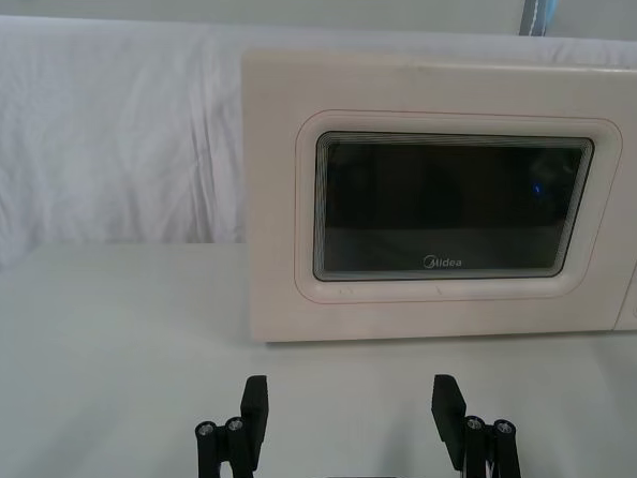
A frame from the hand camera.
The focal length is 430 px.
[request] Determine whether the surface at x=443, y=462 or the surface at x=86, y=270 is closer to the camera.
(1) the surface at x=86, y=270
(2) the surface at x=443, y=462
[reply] (2)
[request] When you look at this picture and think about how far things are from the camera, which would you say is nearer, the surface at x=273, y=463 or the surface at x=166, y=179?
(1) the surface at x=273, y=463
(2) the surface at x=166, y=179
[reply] (1)
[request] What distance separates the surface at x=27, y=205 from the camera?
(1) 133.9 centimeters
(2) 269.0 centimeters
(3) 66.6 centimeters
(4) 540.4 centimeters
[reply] (3)
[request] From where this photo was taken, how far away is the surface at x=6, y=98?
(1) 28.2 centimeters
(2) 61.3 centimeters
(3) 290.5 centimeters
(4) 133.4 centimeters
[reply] (2)
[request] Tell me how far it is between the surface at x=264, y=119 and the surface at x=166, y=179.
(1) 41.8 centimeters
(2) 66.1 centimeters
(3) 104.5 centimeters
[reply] (1)
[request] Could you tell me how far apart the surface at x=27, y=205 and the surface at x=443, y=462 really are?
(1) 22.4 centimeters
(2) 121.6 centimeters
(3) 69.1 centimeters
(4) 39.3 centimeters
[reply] (3)
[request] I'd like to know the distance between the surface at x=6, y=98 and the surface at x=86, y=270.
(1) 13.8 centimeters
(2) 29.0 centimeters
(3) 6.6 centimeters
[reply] (2)
